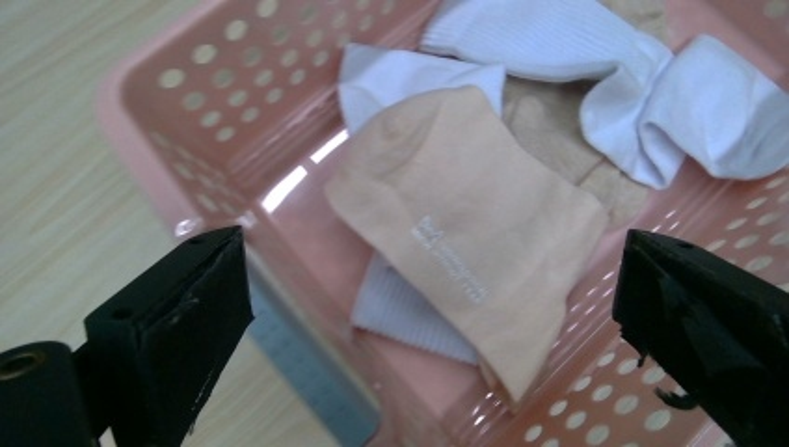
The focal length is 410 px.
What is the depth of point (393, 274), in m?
0.185
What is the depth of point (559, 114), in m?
0.200
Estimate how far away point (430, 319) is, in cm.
18.0
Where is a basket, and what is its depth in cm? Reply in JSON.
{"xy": [220, 110], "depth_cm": 17.9}
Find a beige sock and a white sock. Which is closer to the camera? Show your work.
Beige sock: pixel (477, 222), depth: about 17.2 cm
White sock: pixel (384, 75), depth: about 20.0 cm
Comparison: 17.2 < 20.0
Answer: beige sock
